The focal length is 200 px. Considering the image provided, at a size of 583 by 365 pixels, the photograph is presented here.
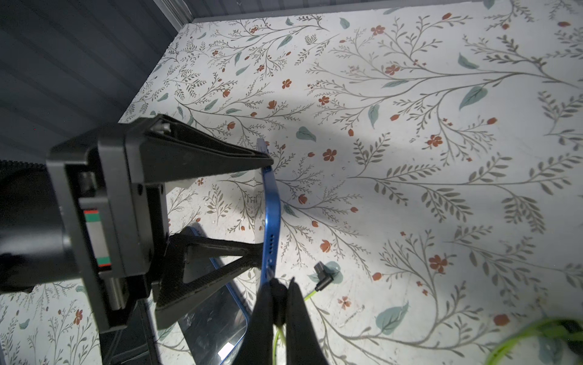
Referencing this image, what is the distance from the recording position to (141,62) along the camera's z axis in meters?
0.536

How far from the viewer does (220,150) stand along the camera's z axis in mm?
136

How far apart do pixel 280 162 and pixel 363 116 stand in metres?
0.117

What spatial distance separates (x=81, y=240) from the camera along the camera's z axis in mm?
87

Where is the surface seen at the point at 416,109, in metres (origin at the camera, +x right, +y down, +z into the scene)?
(0.152, -0.074, 0.231)

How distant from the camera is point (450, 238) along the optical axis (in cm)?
17.8

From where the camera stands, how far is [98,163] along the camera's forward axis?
3.44 inches

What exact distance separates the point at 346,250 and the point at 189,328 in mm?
190

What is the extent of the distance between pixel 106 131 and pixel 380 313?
0.223 meters

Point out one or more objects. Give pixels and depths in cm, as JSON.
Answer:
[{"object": "black earphone plug", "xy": [279, 296], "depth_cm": 8.2}, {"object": "loose plug", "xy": [322, 278], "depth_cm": 19.7}]

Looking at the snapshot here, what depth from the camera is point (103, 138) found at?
3.14 inches

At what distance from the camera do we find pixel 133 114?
0.456 m

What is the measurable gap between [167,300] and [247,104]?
10.94 inches

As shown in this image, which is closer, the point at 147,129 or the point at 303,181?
the point at 147,129

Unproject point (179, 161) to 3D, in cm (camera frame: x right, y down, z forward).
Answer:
(-4.8, -0.8, 9.7)

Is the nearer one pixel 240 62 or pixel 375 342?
pixel 375 342

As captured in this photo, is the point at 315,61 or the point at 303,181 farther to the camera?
the point at 315,61

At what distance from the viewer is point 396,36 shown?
10.92 inches
